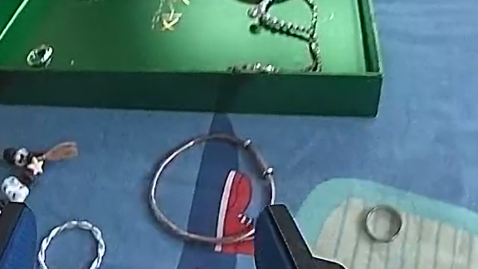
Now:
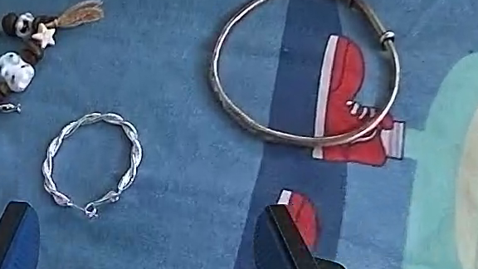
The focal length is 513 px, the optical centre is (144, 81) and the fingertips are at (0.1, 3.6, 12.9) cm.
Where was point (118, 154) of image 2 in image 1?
[88, 248]
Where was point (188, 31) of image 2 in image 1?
[136, 167]
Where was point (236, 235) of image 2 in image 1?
out of view
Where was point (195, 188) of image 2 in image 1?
out of view
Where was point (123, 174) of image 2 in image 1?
[93, 261]
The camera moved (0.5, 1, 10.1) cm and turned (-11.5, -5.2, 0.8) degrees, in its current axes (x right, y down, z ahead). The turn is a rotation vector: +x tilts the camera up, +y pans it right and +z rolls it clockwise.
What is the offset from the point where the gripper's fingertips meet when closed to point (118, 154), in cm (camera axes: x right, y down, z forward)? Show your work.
Same point in image 1: (88, 248)
Lens distortion: too large to triangulate
Depth ~ 18.5 cm
Right of the camera = (x - centre x) * depth / focal length = (118 - 144) * 18.5 / 513 = -0.9 cm
Down from the camera = (y - centre y) * depth / focal length = (154 - 81) * 18.5 / 513 = 2.6 cm
Offset = (right, down, depth) - fingertips = (-0.9, 2.6, 18.5) - (0.1, 3.6, 12.9) = (-1.0, -1.0, 5.6) cm
Between the fingers? no
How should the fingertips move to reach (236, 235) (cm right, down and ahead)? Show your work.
Same point in image 1: out of view, so can't triangulate
Depth ~ 15.4 cm
Right of the camera ~ 2.9 cm
Down from the camera ~ 4.8 cm
Offset = (right, down, depth) - fingertips = (2.9, 4.8, 15.4) - (0.1, 3.6, 12.9) = (2.8, 1.2, 2.5) cm
Between the fingers? no
